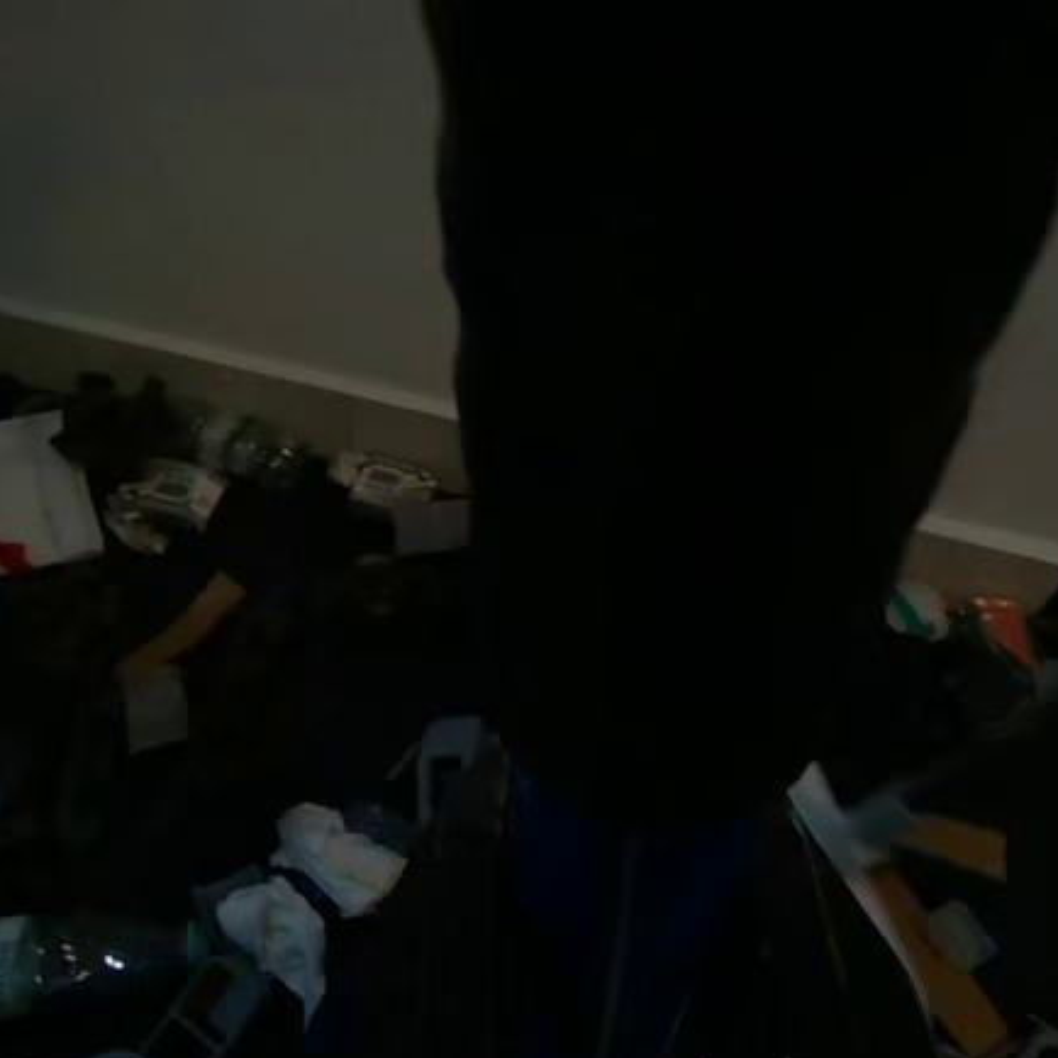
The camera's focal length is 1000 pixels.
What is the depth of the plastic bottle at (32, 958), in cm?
59.3
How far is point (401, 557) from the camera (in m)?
0.873
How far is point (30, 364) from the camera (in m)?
0.951
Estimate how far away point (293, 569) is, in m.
0.864
